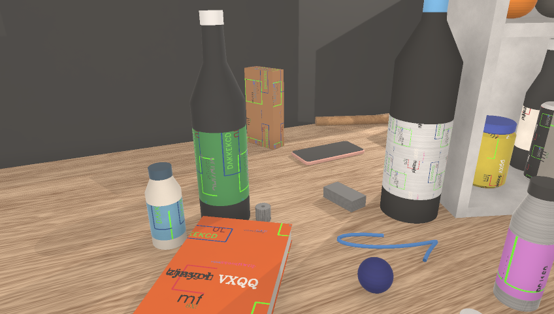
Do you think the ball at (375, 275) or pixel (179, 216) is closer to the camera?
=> ball at (375, 275)
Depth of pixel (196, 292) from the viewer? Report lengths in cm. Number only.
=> 39.5
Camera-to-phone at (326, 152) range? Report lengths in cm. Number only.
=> 81.4
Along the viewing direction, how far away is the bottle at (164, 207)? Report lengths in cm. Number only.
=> 48.7
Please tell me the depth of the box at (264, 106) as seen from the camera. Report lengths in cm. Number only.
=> 83.4
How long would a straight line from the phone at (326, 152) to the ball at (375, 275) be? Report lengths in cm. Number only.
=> 42.8
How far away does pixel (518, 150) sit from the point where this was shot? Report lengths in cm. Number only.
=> 69.4
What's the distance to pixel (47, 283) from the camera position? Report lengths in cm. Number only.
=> 45.1
